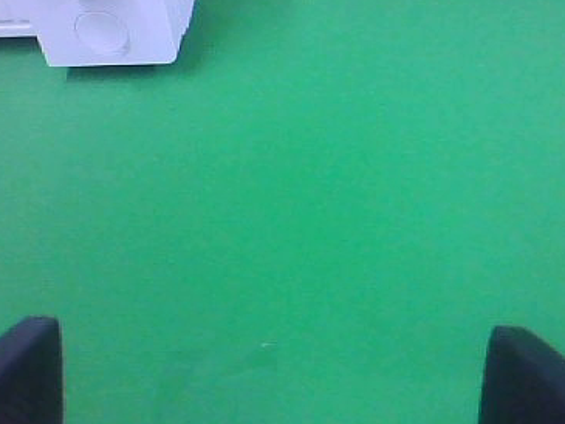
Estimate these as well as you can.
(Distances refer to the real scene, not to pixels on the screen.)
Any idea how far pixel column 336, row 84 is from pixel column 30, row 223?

Somewhere around 21.8 cm.

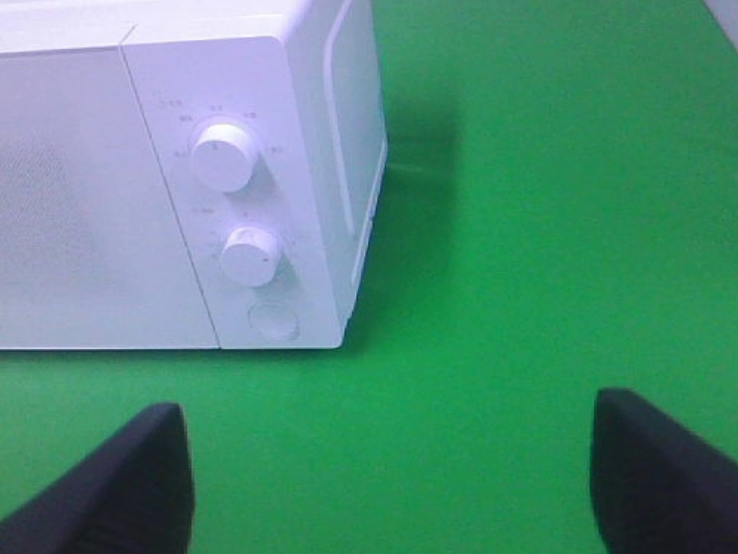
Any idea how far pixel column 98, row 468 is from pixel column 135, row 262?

Somewhere around 43.1 cm.

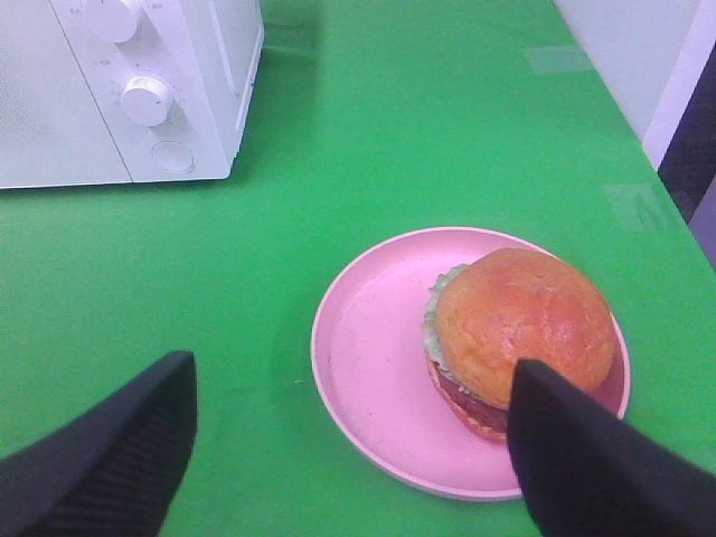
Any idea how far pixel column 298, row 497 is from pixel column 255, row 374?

Somewhere around 9.2 cm.

